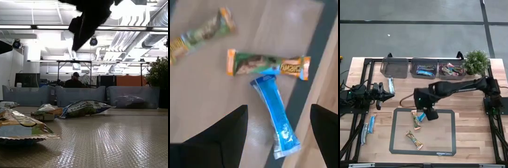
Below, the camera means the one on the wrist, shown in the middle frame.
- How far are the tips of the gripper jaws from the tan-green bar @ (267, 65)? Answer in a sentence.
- The tan-green bar @ (267, 65) lies roughly 13.9 cm from the fingertips.
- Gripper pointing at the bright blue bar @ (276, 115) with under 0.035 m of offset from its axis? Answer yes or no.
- no
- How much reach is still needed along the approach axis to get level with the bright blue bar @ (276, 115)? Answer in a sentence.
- The approach depth from the fingertips to the bright blue bar @ (276, 115) is about 9.8 cm.
